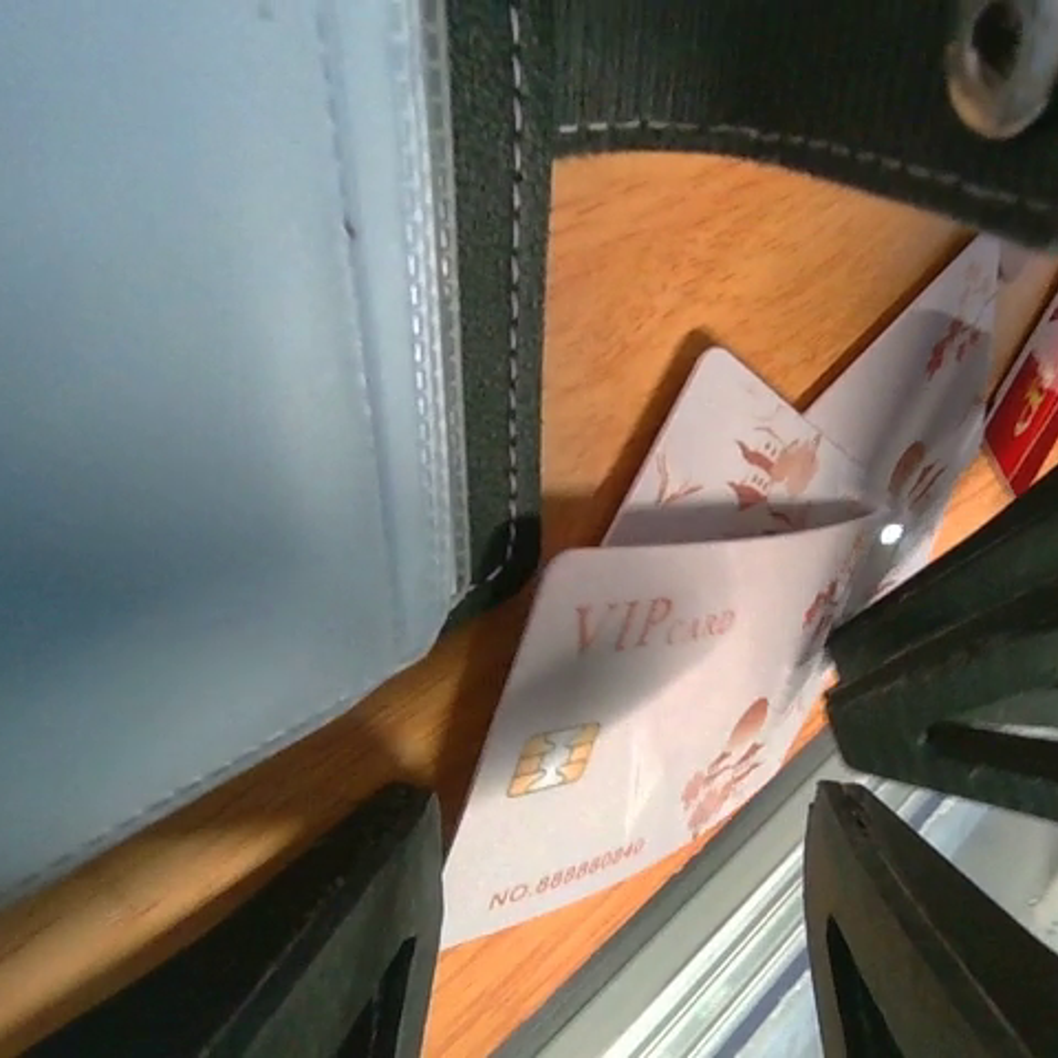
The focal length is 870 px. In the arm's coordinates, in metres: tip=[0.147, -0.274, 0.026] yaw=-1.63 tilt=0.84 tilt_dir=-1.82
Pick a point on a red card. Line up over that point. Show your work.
Red card: at (1054, 369)
Going straight down, the gripper lands at: (528, 751)
Error right in the picture ≈ 0.153 m
Error up in the picture ≈ 0.002 m
Picture right, in the arm's axes = (cos(yaw), sin(yaw)) = (cos(-1.63), sin(-1.63)) = (-0.059, -0.998)
Picture up, in the arm's axes = (-sin(yaw), cos(yaw)) = (0.998, -0.059)
Move = error right · picture right + error up · picture up = 0.153 · (-0.059, -0.998) + 0.002 · (0.998, -0.059) = (-0.007, -0.153) m
Goal = tip + move = (0.147, -0.274) + (-0.007, -0.153) = (0.140, -0.427) m
Distance to move = √((-0.007)² + (-0.153)²) = 0.153 m
Already lined up (within 0.02 m)? 0.153 ≥ 0.02, so no
